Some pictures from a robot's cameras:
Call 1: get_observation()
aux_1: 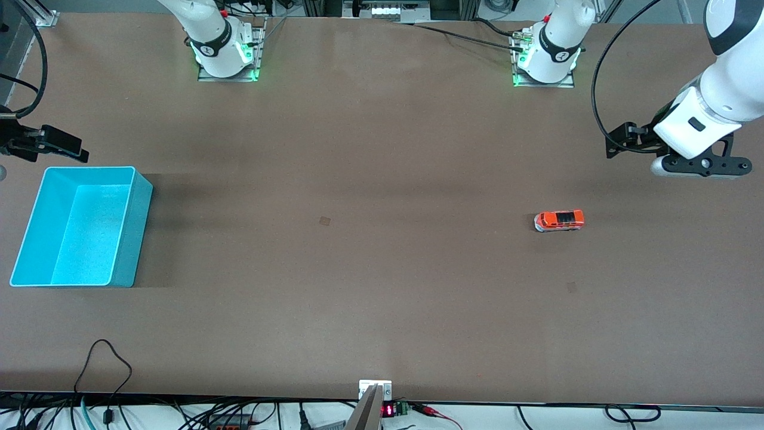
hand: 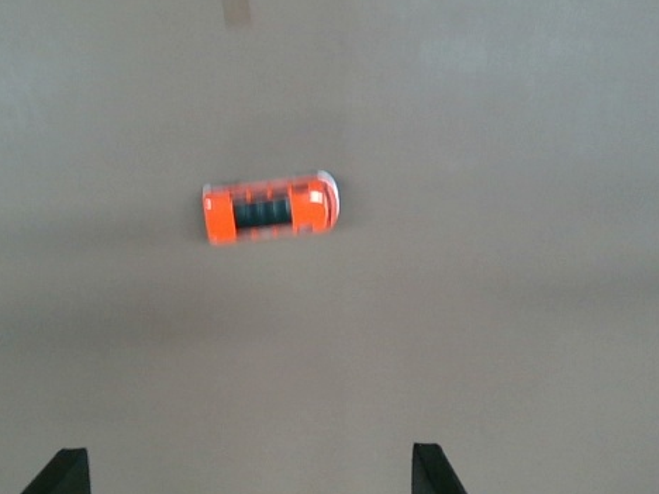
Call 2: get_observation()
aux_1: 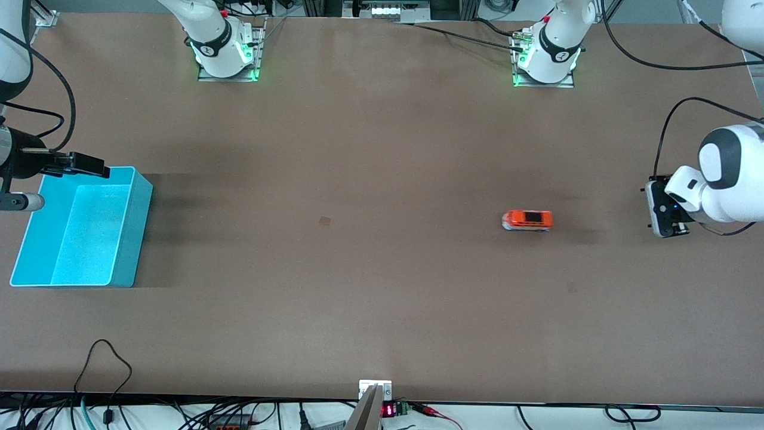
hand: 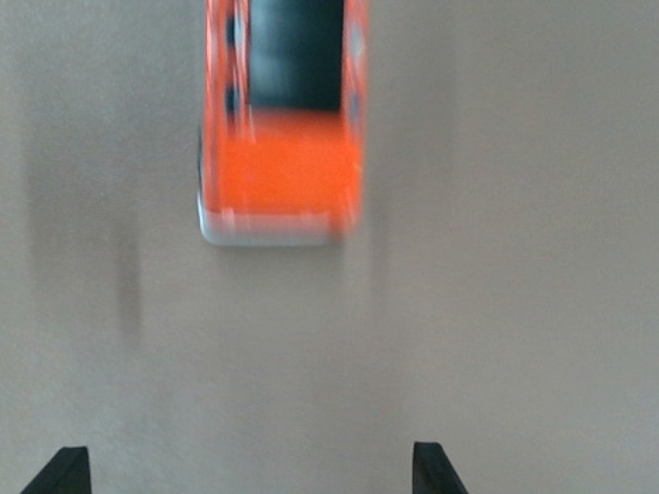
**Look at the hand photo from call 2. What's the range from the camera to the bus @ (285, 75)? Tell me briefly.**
I'd estimate 15.6 cm.

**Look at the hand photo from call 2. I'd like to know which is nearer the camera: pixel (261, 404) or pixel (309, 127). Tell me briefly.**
Going with pixel (309, 127).

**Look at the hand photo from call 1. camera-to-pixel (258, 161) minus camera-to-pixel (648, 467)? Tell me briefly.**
My estimate is -10.6 cm.

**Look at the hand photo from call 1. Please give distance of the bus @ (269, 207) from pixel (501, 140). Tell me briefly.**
Best guess: 22.6 cm.

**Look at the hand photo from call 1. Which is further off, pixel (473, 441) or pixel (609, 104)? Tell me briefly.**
pixel (473, 441)

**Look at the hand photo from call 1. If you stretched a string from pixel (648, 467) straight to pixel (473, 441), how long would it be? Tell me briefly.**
~19.6 cm

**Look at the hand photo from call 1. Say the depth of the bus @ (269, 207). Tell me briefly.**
Depth: 47.9 cm.

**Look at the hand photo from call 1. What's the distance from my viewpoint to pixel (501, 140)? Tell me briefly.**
It's roughly 52.0 cm from the lens.

